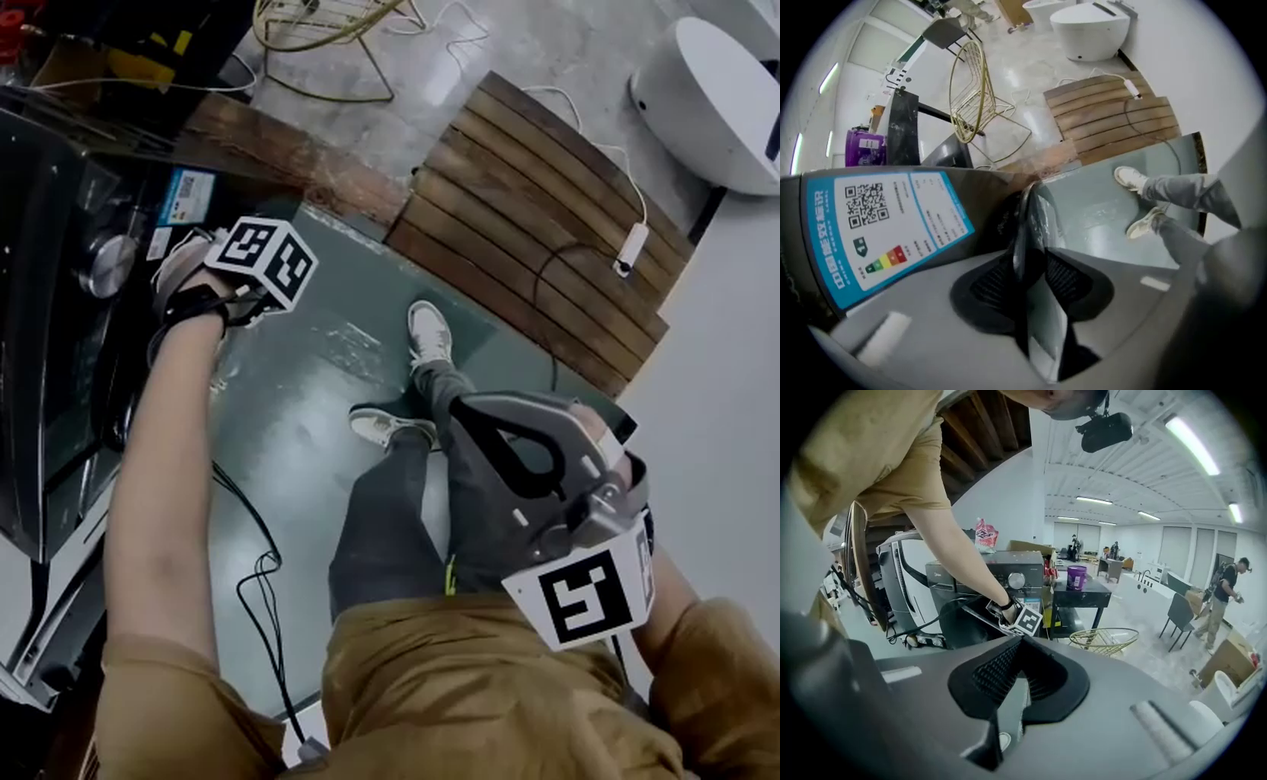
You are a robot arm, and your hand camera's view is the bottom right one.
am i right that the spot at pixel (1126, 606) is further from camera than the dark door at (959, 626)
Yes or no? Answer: yes
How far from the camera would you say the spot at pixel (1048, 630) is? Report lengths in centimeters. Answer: 117.2 cm
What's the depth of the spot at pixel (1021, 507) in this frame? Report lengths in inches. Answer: 63.4 in
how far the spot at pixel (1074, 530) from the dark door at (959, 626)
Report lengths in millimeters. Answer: 5869 mm
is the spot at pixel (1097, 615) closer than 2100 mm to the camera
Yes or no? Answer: yes
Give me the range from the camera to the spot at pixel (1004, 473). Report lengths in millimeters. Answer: 1381 mm
